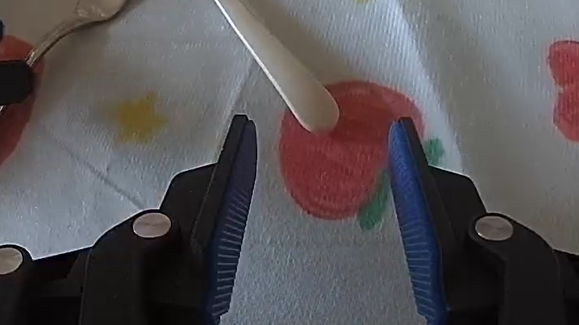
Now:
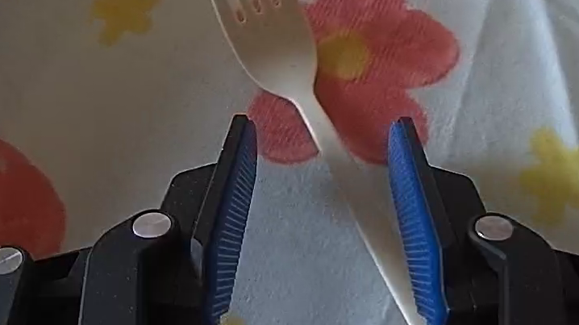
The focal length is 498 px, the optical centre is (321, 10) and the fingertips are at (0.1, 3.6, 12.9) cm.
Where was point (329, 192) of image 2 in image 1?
[211, 5]
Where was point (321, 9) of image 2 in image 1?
out of view
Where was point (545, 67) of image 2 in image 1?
out of view
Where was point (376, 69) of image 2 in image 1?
out of view
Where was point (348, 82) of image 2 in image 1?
out of view
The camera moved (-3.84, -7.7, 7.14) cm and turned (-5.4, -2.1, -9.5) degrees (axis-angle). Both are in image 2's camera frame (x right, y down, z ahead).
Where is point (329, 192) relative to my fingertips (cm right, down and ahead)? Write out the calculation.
Match in image 1: (211, 5)
Lens distortion: small
With the camera's turn undone = (211, 5) rotated by (5.4, 2.1, 9.5) degrees = (235, -58)
Parallax in y = -58 − 192 = -250 px
Pixels from centre = -58 − 10 = -68 px
Depth = (focal length × move down − pixels from centre × move ahead) / parallax = (498 × (-7.7) − (-68) × 7.14) / (-250) = (-3834.6 − (-485.52)) / (-250) = -3349.08 / (-250) = 13.4 cm
Right of the camera ≈ 0.2 cm
Down from the camera ≈ 5.1 cm
From the fingertips = (right, down, depth) − fingertips = (0.2, 5.1, 13.4) − (0.1, 3.6, 12.9) = (0.1, 1.5, 0.5) cm
Would closing now pinch that exact spot? maybe
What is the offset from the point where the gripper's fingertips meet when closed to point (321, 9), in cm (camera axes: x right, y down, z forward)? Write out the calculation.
Match in image 1: out of view, so can't triangulate
Estimated depth ≈ 15.9 cm
Right of the camera = (x − centre x) × depth / focal length = (321 − 321) × 15.9 / 498 = 0.0 cm
Down from the camera = (y − centre y) × depth / focal length = (9 − 10) × 15.9 / 498 = 0.0 cm
From the fingertips = (right, down, depth) − fingertips = (0.0, 0.0, 15.9) − (0.1, 3.6, 12.9) = (-0.1, -3.6, 3.0) cm
Would closing now pinch that exact spot? no
